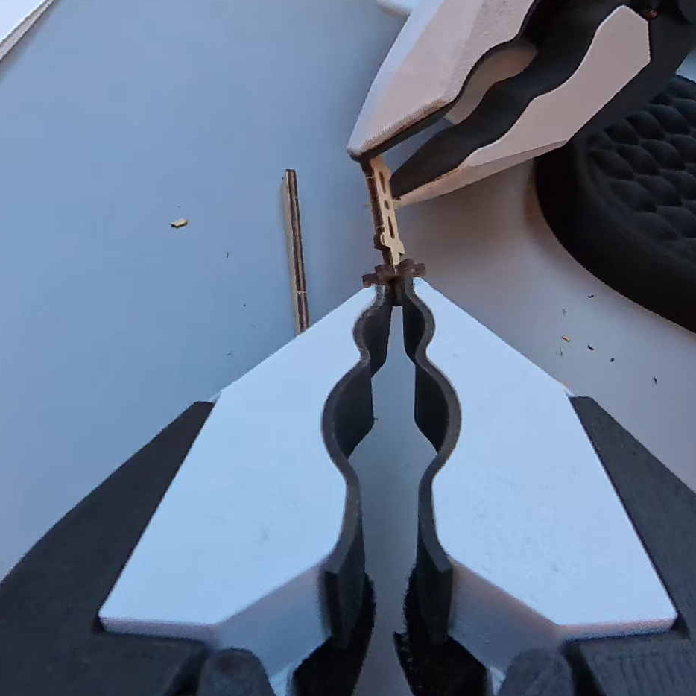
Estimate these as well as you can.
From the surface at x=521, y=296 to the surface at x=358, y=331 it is 10.8 centimetres.
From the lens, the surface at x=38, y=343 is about 16.2 centimetres away.
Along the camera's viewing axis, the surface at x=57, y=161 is 18.8 centimetres out.
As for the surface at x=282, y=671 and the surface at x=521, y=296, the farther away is the surface at x=521, y=296.
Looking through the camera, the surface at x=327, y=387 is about 9.9 centimetres away.
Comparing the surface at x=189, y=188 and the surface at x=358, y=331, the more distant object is the surface at x=189, y=188.
